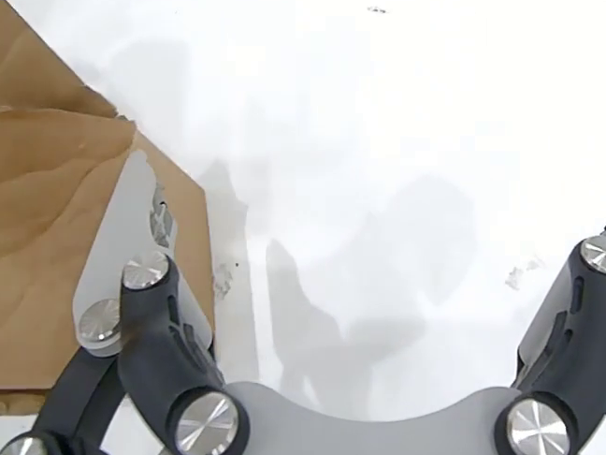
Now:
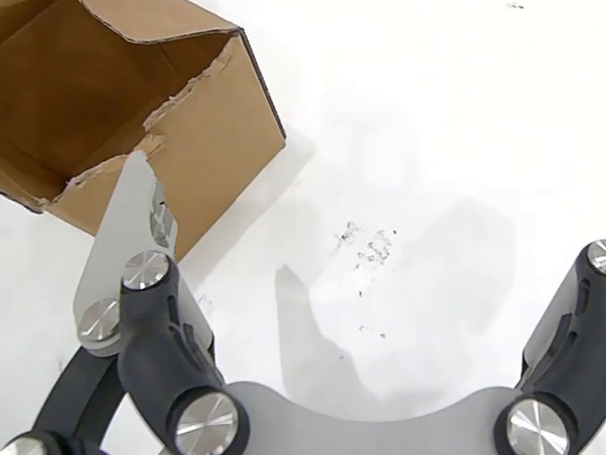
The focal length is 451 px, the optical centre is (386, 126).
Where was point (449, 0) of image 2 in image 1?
[315, 0]
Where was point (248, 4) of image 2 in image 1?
[96, 9]
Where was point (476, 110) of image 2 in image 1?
[335, 122]
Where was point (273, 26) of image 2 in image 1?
[123, 35]
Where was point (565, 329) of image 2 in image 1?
on the gripper
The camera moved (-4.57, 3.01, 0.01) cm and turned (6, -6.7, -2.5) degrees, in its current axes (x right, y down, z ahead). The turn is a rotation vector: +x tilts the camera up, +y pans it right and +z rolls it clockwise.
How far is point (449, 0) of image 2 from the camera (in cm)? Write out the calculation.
In image 1: (315, 0)
Lens distortion: small
Without the rotation = (315, 0) rotated by (-6, 6.7, 2.5) degrees = (374, 49)
Disparity in x = 374 - 449 = -75 px
Pixels from centre = 374 - 386 = -12 px
Depth = (focal length × move right - pixels from centre × move ahead) / disparity = (451 × (-4.57) - (-12) × 0.01) / (-75) = (-2061.07 - (-0.12)) / (-75) = -2060.95 / (-75) = 27.5 cm
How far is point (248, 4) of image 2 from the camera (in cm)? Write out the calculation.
In image 1: (96, 9)
Lens distortion: small
Without the rotation = (96, 9) rotated by (-6, 6.7, 2.5) degrees = (175, 54)
Disparity in x = 175 - 248 = -73 px
Pixels from centre = 175 - 386 = -211 px
Depth = (focal length × move right - pixels from centre × move ahead) / disparity = (451 × (-4.57) - (-211) × 0.01) / (-73) = (-2061.07 - (-2.11)) / (-73) = -2058.96 / (-73) = 28.2 cm
